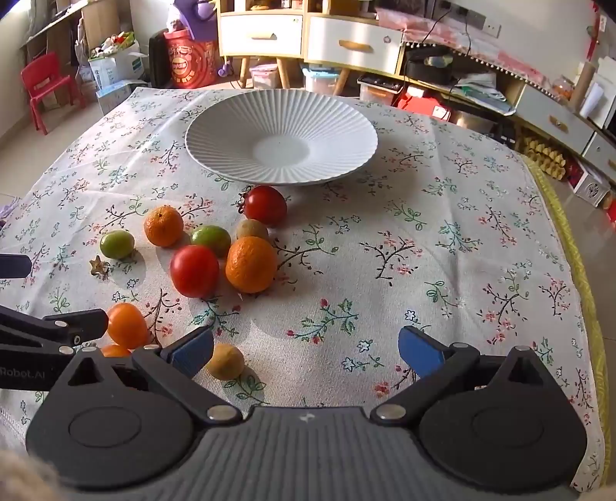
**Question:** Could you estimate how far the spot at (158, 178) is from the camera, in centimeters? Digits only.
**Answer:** 23.2

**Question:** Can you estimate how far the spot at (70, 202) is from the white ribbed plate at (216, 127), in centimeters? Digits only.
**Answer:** 17.3

